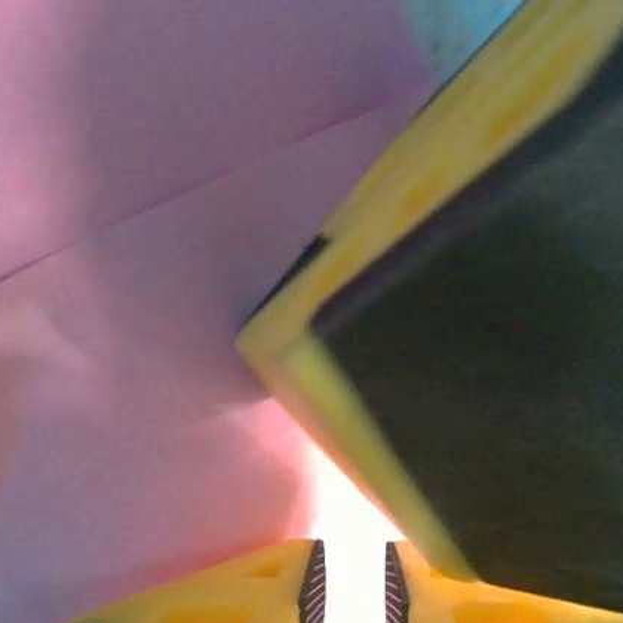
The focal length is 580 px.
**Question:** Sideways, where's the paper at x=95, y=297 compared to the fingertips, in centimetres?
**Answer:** left: 3.2

